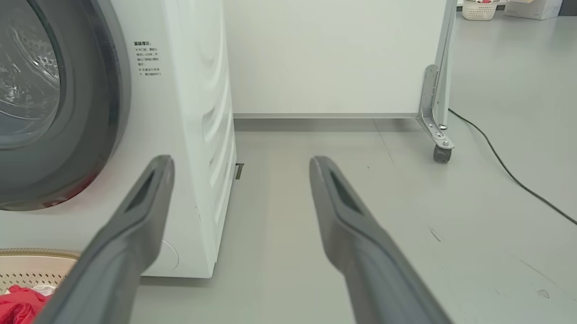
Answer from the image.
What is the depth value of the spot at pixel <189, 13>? 20 in
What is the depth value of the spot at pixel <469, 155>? 44 in
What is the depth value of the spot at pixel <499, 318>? 26 in
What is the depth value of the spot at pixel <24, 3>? 15 in
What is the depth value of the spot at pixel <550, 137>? 48 in
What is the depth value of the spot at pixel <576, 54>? 79 in
